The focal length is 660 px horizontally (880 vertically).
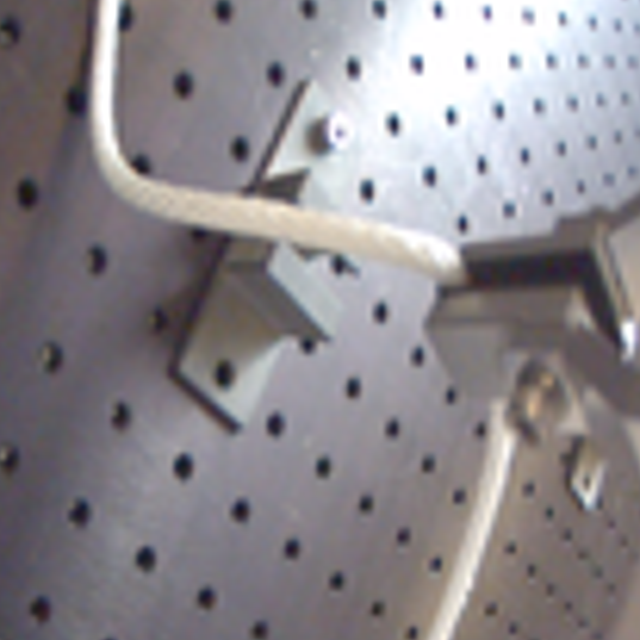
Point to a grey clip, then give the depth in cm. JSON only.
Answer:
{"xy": [257, 332], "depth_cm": 20.7}

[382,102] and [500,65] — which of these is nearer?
[382,102]

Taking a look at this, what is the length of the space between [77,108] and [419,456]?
0.163 meters

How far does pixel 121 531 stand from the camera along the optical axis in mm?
184

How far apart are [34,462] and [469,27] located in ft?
0.724

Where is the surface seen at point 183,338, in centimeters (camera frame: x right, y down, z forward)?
(-4.1, 0.4, 19.5)

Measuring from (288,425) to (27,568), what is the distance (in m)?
0.093

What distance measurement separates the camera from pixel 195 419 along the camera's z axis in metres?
0.199

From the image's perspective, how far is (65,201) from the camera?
0.562ft

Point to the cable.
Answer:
(257, 220)

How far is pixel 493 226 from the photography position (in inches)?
11.31

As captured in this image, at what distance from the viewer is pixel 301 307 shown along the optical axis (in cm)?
18.9

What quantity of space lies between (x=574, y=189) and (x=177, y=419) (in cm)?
23.9

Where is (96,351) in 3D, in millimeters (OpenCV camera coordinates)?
(-64, 7, 179)

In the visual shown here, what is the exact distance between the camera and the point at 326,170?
22.3 centimetres

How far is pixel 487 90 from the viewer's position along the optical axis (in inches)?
11.14

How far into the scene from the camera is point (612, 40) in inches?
14.26

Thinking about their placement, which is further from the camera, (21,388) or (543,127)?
(543,127)

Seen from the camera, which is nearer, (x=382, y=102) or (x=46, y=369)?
(x=46, y=369)
